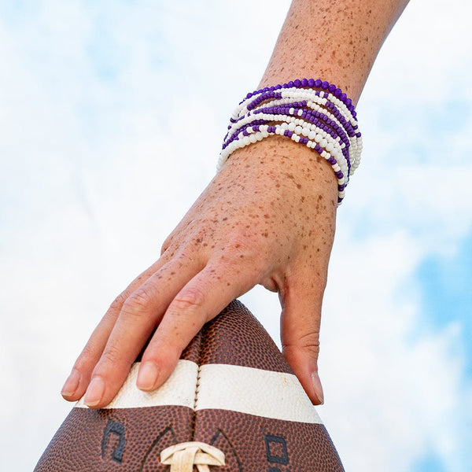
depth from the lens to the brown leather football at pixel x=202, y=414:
50.7cm
